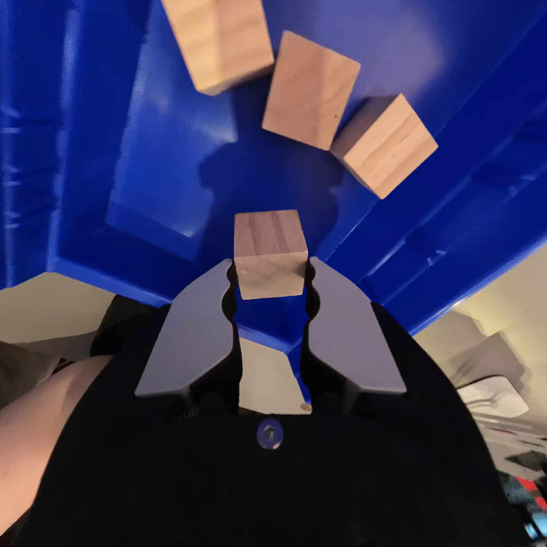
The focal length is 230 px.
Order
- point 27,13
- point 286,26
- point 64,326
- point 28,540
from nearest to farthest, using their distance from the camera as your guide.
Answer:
point 28,540, point 27,13, point 286,26, point 64,326

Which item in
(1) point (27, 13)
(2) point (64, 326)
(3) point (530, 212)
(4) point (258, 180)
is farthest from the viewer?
(2) point (64, 326)

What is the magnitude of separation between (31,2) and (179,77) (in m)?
0.073

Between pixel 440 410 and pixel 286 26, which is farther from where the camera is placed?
pixel 286 26

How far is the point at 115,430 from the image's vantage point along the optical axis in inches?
2.14

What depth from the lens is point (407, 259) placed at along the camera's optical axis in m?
0.146

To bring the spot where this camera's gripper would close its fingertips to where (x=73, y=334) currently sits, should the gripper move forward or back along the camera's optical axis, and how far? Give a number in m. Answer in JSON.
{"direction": "forward", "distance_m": 0.122}

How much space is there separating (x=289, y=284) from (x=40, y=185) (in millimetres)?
137

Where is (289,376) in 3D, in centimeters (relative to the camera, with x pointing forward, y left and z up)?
(34.5, -2.5, -15.5)

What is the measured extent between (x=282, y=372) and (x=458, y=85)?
0.343 metres

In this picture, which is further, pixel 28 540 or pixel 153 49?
pixel 153 49

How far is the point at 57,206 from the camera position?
132 mm

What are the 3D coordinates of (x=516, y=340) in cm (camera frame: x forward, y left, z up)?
(36.1, -38.1, -10.6)

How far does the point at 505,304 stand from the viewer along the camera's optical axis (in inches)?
10.49

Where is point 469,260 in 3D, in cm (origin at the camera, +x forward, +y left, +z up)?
(11.7, -10.0, 0.6)

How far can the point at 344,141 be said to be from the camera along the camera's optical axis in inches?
5.60

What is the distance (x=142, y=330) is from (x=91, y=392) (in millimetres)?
24

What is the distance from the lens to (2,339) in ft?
0.881

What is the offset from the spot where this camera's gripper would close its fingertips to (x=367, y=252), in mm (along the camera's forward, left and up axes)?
(32, -74, 10)

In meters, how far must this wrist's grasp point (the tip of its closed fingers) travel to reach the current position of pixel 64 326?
0.270

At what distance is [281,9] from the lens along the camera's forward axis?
0.406ft

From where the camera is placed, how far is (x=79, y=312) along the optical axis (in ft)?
0.817

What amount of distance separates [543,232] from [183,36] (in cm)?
17.7

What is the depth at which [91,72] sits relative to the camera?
0.108 meters

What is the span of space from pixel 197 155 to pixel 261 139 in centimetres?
4.7

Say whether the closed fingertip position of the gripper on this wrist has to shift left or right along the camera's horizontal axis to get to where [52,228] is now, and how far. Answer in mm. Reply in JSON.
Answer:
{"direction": "left", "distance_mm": 132}

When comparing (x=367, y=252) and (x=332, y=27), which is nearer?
(x=332, y=27)
